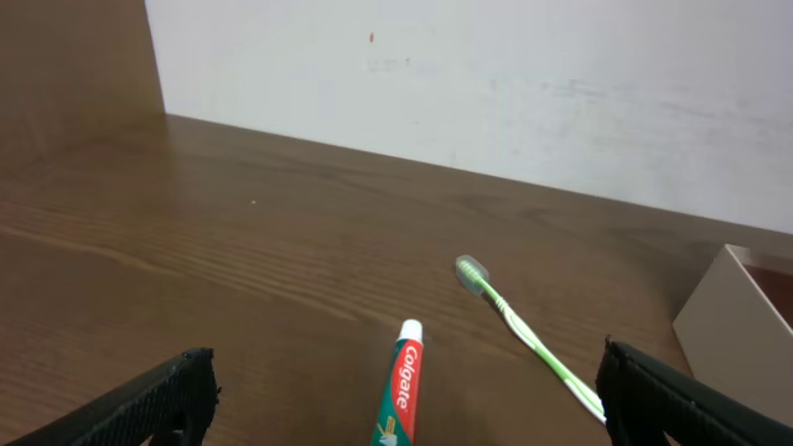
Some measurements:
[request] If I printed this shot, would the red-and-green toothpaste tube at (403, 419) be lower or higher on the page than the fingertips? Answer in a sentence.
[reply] In the shot, the red-and-green toothpaste tube at (403, 419) appears lower than the fingertips.
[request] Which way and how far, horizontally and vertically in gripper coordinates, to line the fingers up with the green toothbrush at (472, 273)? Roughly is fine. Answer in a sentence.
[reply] Aligning the claw with the green toothbrush at (472, 273) in the gripper's frame takes 7 centimeters to the right and 13 centimeters down.
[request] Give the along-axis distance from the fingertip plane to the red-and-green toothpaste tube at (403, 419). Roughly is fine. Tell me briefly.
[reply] Something like 9 centimeters.
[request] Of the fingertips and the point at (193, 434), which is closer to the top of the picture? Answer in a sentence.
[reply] The fingertips are closer to the top edge than the point at (193, 434).
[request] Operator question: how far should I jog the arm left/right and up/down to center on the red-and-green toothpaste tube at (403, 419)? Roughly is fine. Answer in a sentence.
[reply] The move is 0 centimeters to the right and 14 centimeters down.
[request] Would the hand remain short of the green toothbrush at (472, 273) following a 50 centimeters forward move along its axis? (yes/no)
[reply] no
